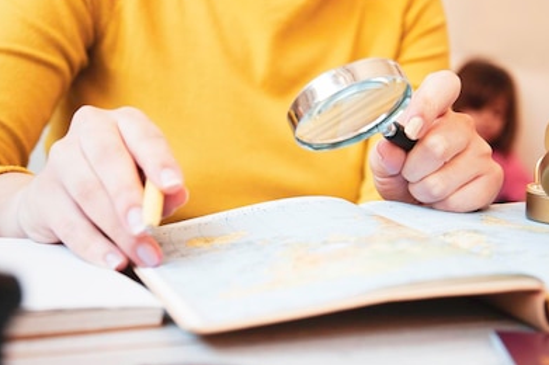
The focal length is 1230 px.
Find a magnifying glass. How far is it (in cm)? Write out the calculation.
Location: (351, 105)
Endpoints: (291, 124), (412, 87)
Apparent span = sqrt((412 - 291)^2 + (124 - 87)^2) = 127 px
True span: about 6.6 cm
Depth = focal length * true span / apparent span = 1230 * 6.6 / 127 = 63.9 cm
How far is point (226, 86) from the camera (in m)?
0.900
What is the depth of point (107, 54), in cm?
88.4
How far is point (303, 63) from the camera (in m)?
0.933
